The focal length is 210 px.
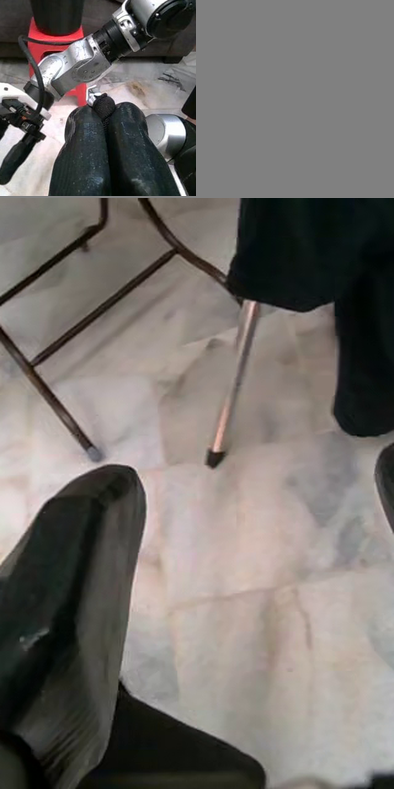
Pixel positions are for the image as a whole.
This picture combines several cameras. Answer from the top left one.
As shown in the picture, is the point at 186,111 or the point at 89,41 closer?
the point at 89,41

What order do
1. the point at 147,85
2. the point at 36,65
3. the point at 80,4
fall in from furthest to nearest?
the point at 147,85, the point at 80,4, the point at 36,65

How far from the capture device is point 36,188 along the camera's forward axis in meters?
0.91

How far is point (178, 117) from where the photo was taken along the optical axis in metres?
0.36

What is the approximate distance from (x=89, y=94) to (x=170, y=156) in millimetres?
294

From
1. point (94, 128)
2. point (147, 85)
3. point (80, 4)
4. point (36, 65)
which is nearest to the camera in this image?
point (94, 128)

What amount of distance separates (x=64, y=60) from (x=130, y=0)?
0.13 metres

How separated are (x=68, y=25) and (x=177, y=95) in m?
0.84

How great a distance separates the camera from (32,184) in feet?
2.99

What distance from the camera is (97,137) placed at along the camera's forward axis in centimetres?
7.0

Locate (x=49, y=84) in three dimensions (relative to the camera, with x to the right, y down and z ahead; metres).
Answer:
(-0.076, -0.021, 0.327)

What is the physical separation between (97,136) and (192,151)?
27.8 cm

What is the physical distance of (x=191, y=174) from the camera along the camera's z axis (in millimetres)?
287

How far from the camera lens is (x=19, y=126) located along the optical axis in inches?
11.84

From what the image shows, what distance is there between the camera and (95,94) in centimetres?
9.5

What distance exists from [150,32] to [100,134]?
24.4cm

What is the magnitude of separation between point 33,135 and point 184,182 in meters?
0.23

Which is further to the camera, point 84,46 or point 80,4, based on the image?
point 80,4

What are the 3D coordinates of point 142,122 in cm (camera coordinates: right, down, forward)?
(1.8, 1.0, 8.4)

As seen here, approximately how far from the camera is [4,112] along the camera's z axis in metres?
0.28

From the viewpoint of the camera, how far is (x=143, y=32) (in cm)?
29.5

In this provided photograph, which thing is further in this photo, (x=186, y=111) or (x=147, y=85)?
(x=147, y=85)

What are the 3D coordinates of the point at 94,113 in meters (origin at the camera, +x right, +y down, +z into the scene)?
(-0.001, 0.007, 0.087)
